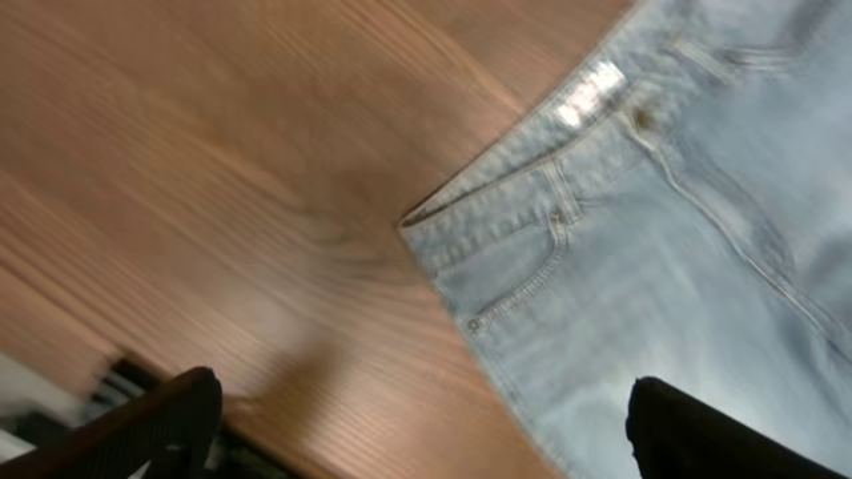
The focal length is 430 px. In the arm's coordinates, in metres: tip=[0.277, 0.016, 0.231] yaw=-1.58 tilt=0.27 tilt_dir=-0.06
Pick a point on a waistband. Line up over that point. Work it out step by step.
Waistband: at (672, 47)
Spot straight below the gripper: (421, 224)
Gap right in the image: about 0.182 m
Gap up in the image: about 0.134 m
Image right, in the arm's axes = (cos(yaw), sin(yaw)) = (cos(-1.58), sin(-1.58)) = (-0.009, -1.000)
Image up, in the arm's axes = (-sin(yaw), cos(yaw)) = (1.000, -0.009)
Move = gap right * image right + gap up * image up = 0.182 * (-0.009, -1.000) + 0.134 * (1.000, -0.009) = (0.132, -0.183) m
New position = tip + move = (0.277, 0.016) + (0.132, -0.183) = (0.409, -0.167) m
Length of the move = sqrt(0.132^2 + (-0.183)^2) = 0.226 m
Already lined up (within 0.02 m)? 0.226 >= 0.02, so no
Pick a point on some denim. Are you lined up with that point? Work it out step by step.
Denim: at (631, 245)
Spot straight below the gripper: (421, 224)
Gap right in the image: about 0.166 m
Gap up in the image: about -0.014 m
Image right, in the arm's axes = (cos(yaw), sin(yaw)) = (cos(-1.58), sin(-1.58)) = (-0.009, -1.000)
Image up, in the arm's axes = (-sin(yaw), cos(yaw)) = (1.000, -0.009)
Move = gap right * image right + gap up * image up = 0.166 * (-0.009, -1.000) + (-0.014) * (1.000, -0.009) = (-0.015, -0.166) m
New position = tip + move = (0.277, 0.016) + (-0.015, -0.166) = (0.262, -0.150) m
Length of the move = sqrt((-0.015)^2 + (-0.166)^2) = 0.167 m
Lined up (within 0.02 m)? 0.167 >= 0.02, so no
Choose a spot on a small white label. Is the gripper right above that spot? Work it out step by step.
Small white label: at (605, 79)
Spot straight below the gripper: (421, 224)
Gap right in the image: about 0.134 m
Gap up in the image: about 0.110 m
Image right, in the arm's axes = (cos(yaw), sin(yaw)) = (cos(-1.58), sin(-1.58)) = (-0.009, -1.000)
Image up, in the arm's axes = (-sin(yaw), cos(yaw)) = (1.000, -0.009)
Move = gap right * image right + gap up * image up = 0.134 * (-0.009, -1.000) + 0.110 * (1.000, -0.009) = (0.109, -0.135) m
New position = tip + move = (0.277, 0.016) + (0.109, -0.135) = (0.386, -0.119) m
Length of the move = sqrt(0.109^2 + (-0.135)^2) = 0.174 m
Lined up (within 0.02 m)? 0.174 >= 0.02, so no
